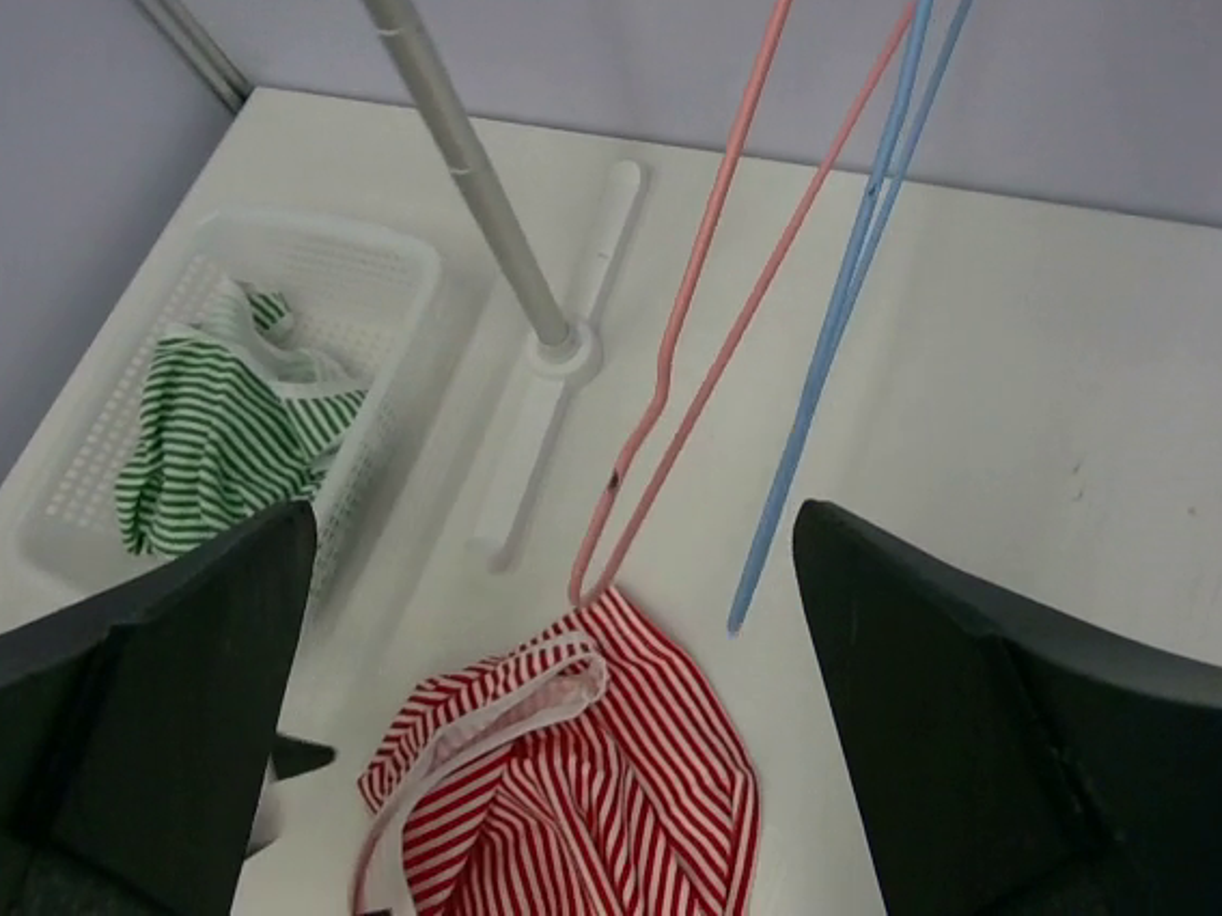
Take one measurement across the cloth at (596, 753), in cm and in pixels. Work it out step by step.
Real span ~ 24.9 cm
Edges: (376, 753), (744, 753)
Apparent span = 744 - 376 = 368 px
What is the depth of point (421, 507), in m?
0.670
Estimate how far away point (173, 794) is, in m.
0.096
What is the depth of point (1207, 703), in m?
0.062
